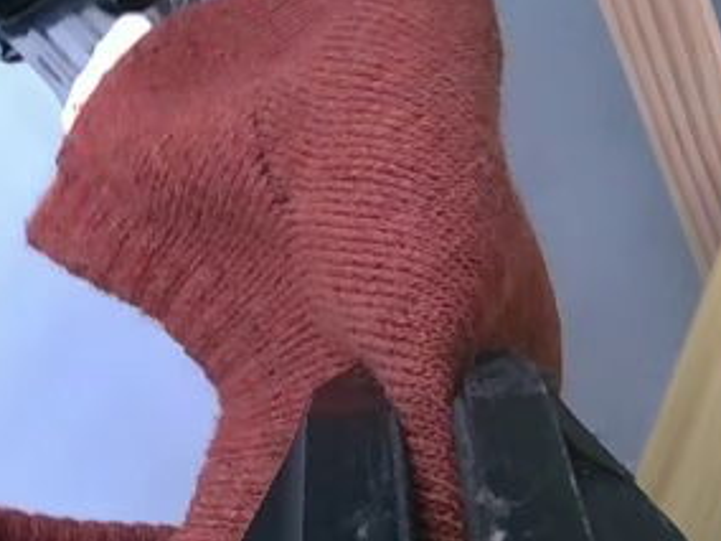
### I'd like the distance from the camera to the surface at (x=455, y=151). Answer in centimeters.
10

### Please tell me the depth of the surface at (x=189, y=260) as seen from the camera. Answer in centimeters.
12

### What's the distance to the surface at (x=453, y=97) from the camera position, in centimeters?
11

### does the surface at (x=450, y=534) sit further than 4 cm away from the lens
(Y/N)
Y

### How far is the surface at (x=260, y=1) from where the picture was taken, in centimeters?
13

